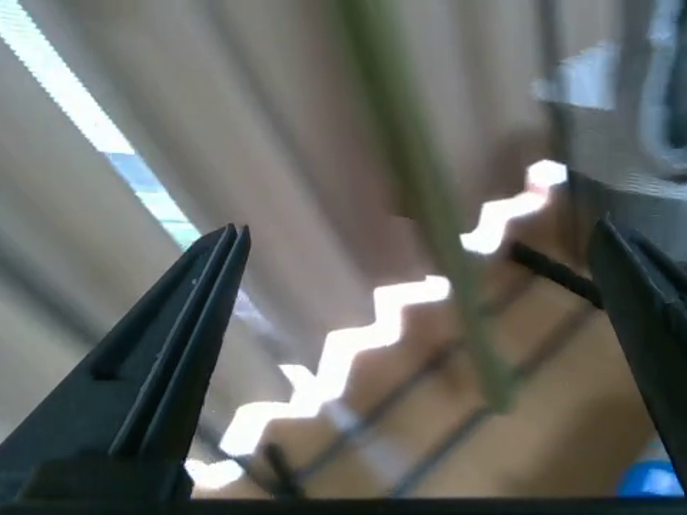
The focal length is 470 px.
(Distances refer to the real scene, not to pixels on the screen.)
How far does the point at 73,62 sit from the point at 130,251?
285 mm

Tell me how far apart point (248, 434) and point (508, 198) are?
86.4 centimetres

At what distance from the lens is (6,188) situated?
25.91 inches

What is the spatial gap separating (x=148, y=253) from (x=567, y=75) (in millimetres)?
791

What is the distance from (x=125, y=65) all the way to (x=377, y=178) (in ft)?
1.58

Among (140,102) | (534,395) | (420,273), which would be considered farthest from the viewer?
(420,273)

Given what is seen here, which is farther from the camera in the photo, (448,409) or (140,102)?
(448,409)

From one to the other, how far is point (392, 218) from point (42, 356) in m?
0.67

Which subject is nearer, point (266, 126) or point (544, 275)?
point (266, 126)

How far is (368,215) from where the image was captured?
0.98m

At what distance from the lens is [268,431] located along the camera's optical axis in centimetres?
103.5

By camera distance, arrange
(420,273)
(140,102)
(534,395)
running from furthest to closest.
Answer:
(420,273)
(534,395)
(140,102)

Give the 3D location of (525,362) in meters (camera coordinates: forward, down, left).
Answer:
(0.922, 0.214, -0.373)

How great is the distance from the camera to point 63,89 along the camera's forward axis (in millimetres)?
612

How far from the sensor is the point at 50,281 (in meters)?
0.71

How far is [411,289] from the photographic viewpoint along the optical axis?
1.15 m

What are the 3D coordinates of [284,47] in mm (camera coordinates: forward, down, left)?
(753, -336, 93)

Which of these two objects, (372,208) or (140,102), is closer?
(140,102)

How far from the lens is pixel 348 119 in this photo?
867 millimetres

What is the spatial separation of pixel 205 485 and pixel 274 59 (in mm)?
855

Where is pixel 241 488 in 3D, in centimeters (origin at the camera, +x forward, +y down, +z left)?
(97.0, 47.2, 20.6)

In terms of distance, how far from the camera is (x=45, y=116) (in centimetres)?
62.3

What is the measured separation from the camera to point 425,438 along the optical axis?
900mm
